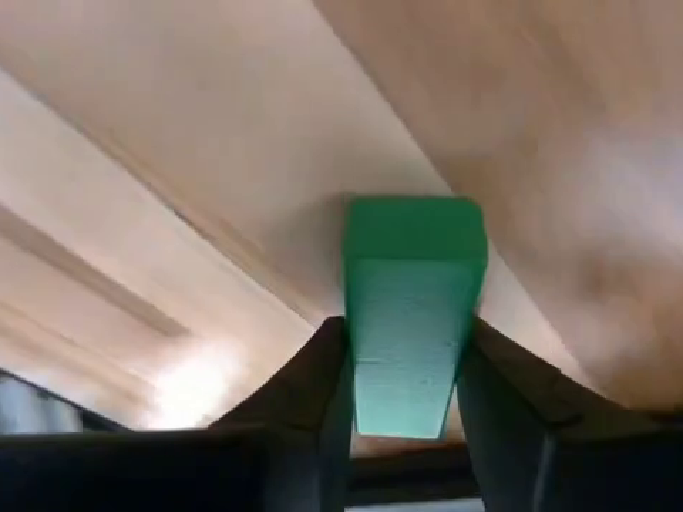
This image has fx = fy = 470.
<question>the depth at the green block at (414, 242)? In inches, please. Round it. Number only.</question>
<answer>3</answer>
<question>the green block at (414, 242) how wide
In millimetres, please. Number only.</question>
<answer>24</answer>
